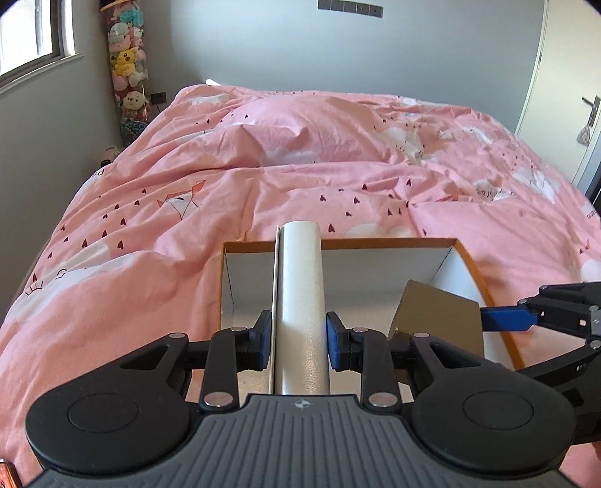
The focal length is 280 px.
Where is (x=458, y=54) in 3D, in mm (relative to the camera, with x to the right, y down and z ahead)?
(1155, -1438, 1427)

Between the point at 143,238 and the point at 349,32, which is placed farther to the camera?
the point at 349,32

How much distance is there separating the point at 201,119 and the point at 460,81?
1939mm

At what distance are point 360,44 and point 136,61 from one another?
1515 mm

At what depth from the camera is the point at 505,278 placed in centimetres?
32.5

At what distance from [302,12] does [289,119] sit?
1424 millimetres

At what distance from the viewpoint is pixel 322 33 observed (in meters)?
1.43

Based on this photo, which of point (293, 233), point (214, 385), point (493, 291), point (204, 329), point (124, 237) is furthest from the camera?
point (124, 237)

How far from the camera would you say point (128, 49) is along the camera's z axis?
119.5cm

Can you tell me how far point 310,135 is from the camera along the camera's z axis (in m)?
0.59

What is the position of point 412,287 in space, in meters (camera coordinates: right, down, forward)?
(0.075, 0.025, 0.176)

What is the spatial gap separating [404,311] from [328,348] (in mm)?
57

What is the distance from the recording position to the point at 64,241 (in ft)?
1.16

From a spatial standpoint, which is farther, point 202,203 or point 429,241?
point 202,203

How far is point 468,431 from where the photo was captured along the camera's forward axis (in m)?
0.04

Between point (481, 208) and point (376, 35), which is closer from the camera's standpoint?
point (481, 208)

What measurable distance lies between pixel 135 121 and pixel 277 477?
2159 millimetres

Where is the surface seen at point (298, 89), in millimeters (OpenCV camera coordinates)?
(-21, -1126, 1731)

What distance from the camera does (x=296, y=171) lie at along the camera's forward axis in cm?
59.2

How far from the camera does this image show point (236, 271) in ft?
1.02

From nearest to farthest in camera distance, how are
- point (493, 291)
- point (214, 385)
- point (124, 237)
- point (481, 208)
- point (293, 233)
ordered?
1. point (214, 385)
2. point (293, 233)
3. point (493, 291)
4. point (124, 237)
5. point (481, 208)

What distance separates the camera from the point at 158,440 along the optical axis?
4.0cm

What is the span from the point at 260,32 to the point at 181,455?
202.7 centimetres
